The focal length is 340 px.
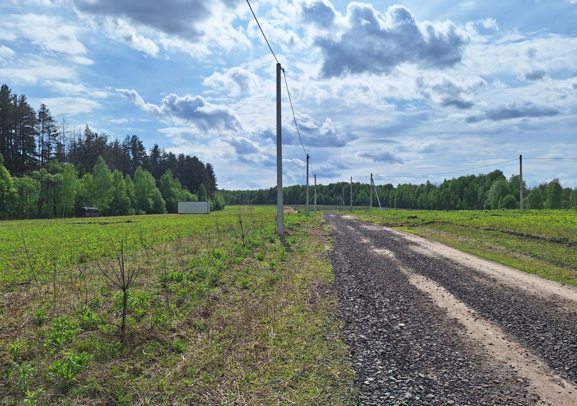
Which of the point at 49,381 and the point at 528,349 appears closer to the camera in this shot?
the point at 49,381

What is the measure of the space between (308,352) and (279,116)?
15.0 metres

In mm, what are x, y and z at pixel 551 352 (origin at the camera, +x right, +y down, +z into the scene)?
(3614, 2050, 4715)

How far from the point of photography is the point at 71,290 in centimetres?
786

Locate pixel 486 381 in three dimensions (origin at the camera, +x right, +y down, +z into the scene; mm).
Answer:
(2274, 2051, 3955)

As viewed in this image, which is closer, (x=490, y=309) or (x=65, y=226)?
(x=490, y=309)

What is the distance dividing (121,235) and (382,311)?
62.7ft

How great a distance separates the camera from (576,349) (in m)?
4.77

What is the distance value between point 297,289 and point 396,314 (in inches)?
103

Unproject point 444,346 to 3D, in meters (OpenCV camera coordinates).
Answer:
(2.25, 2.06, 4.95)

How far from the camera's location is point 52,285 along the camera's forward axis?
8.49m

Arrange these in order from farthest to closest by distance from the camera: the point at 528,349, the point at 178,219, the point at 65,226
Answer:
1. the point at 178,219
2. the point at 65,226
3. the point at 528,349

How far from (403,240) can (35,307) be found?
17407 mm

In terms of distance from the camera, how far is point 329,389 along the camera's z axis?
3789 mm

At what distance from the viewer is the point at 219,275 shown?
367 inches

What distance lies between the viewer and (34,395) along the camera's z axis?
11.4 ft

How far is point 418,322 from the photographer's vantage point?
6.00m

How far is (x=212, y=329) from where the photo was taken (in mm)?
5531

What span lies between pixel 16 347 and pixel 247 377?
10.4 feet

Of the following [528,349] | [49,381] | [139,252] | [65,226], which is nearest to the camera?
[49,381]

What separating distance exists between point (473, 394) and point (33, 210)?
71.7m

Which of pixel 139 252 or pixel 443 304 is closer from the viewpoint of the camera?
pixel 443 304

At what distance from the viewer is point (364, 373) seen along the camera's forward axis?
13.6ft
